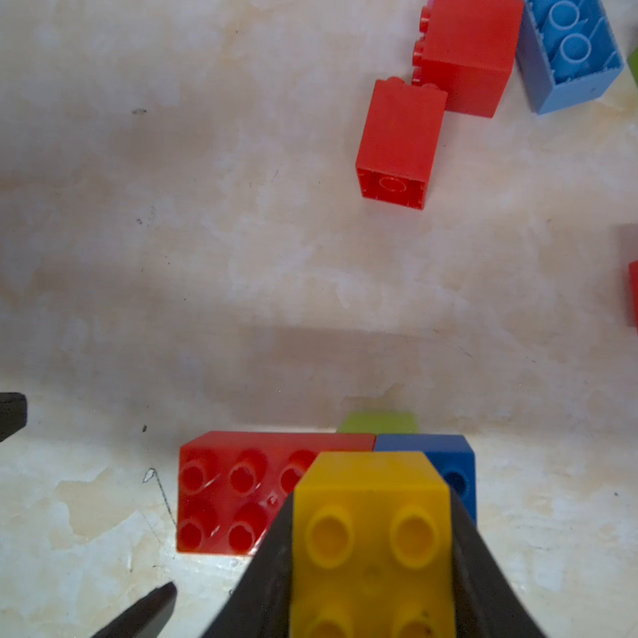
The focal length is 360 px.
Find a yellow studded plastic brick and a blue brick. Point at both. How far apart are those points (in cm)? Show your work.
Yellow studded plastic brick: pixel (372, 532), depth ≈ 7.1 cm
Blue brick: pixel (564, 83), depth ≈ 15.7 cm
Difference across the image ≈ 15.8 cm
Depth difference = 15.7 − 7.1 = 8.6 cm
Distance = √(difference across the image² + depth difference²) = √(15.8² + 8.6²) = 18.0 cm
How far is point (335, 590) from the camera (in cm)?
7.0
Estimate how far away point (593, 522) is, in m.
0.16
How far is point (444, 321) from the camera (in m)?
0.17
